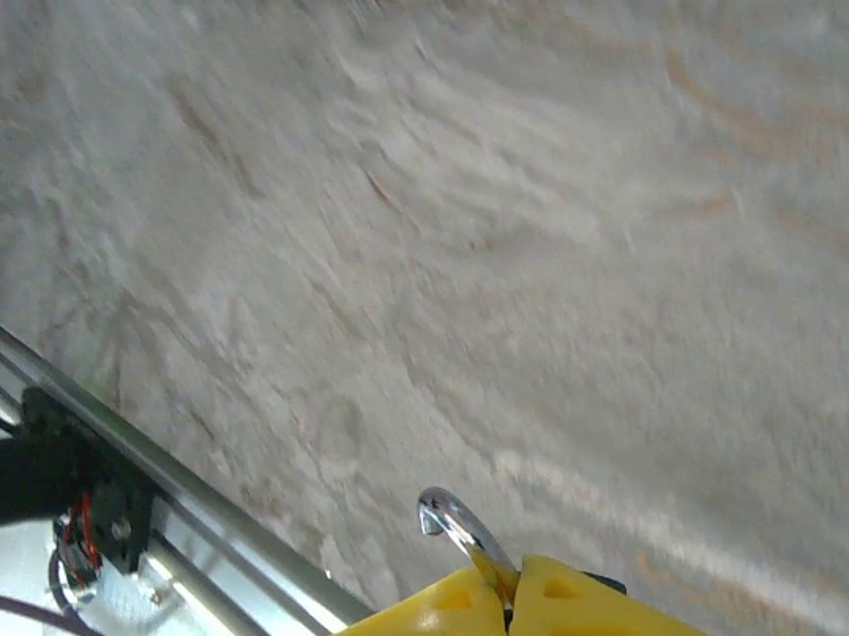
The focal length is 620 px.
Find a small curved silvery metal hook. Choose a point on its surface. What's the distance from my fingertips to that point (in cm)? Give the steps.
Where the fingertips would meet: pixel (507, 597), depth ≈ 9.3 cm
Small curved silvery metal hook: pixel (444, 513), depth ≈ 8.5 cm
Forward = object depth - fingertip depth = 8.5 - 9.3 = -0.8 cm
Right of the fingertips ≈ -0.9 cm
Down from the fingertips ≈ -1.5 cm
Straight-line distance = √(forward² + right² + down²) = √((-0.8)² + (-0.9)² + (-1.5)²) = 1.9 cm
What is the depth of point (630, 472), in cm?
20.3
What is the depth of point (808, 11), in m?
0.167
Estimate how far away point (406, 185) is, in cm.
25.4
